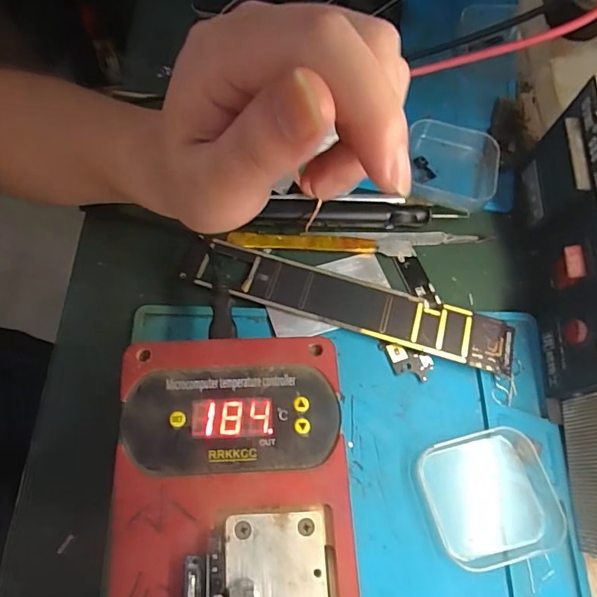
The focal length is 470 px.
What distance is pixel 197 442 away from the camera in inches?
7.98

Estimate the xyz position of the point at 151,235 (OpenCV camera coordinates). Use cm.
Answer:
(-9.2, -3.9, 28.8)

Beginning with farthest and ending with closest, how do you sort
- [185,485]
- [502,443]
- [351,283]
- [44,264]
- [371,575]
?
[44,264] > [351,283] > [502,443] > [371,575] > [185,485]

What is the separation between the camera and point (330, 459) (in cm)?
20.5

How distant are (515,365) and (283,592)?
192mm

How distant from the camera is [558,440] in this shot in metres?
0.270

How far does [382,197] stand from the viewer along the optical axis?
31.9 centimetres

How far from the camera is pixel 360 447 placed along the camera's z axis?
0.861 feet

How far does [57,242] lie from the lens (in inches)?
43.19

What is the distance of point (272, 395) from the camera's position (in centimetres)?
21.4

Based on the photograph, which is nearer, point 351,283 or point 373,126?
point 373,126

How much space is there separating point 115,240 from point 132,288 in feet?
0.107

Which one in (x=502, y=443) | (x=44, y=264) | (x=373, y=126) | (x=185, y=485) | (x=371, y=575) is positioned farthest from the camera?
(x=44, y=264)

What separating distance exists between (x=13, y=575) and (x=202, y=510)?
0.123m

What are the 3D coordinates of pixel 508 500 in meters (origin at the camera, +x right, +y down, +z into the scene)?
(0.113, 0.110, 0.254)

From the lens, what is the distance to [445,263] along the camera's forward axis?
31.5cm

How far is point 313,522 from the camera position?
0.190m

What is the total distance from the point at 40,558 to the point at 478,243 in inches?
12.69

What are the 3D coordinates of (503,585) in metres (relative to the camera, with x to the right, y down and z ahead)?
(0.105, 0.148, 0.240)

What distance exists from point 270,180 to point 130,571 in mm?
161

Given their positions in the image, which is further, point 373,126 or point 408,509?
point 408,509

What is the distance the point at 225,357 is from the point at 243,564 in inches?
3.46

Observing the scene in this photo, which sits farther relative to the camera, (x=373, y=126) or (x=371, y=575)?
(x=371, y=575)
